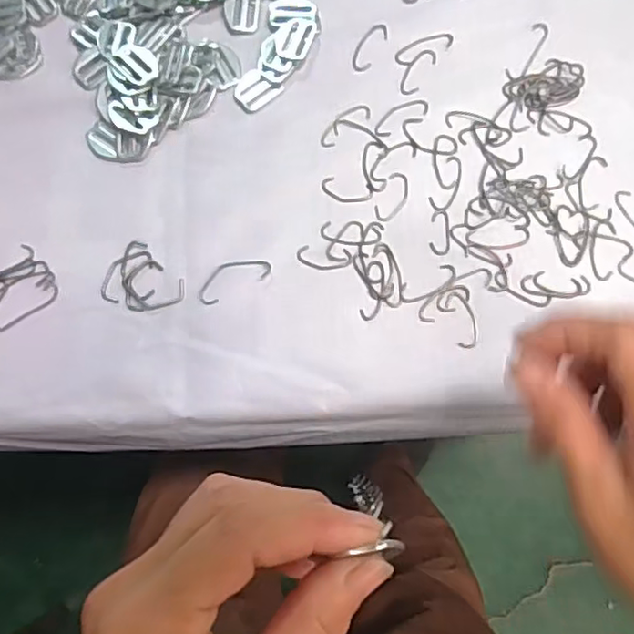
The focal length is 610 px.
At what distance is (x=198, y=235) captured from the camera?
370 millimetres

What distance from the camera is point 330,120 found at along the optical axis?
384mm

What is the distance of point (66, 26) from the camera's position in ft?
1.311

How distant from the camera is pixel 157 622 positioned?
0.164 m

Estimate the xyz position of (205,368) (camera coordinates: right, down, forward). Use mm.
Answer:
(-64, 29, 351)

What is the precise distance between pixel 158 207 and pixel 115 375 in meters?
0.106

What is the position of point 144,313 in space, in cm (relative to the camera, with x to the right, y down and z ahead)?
(-10.3, -0.2, 36.0)

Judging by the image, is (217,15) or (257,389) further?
(217,15)

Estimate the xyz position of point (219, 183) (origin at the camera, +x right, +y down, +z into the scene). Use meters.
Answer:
(-0.062, -0.084, 0.376)

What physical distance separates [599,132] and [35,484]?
3.751ft

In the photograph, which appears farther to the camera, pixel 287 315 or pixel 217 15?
pixel 217 15

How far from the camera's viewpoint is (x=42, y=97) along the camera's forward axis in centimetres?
39.1

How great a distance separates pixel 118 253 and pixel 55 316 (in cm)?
5.3

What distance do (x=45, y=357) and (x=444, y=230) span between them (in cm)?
25.1

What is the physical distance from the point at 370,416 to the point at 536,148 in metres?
0.195

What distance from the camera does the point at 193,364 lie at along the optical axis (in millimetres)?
351

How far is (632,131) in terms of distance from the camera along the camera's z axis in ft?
1.232

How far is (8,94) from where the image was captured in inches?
15.37

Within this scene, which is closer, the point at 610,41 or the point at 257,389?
the point at 257,389

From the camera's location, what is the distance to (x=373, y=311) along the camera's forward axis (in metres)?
0.359

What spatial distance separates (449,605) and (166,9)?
0.606 meters
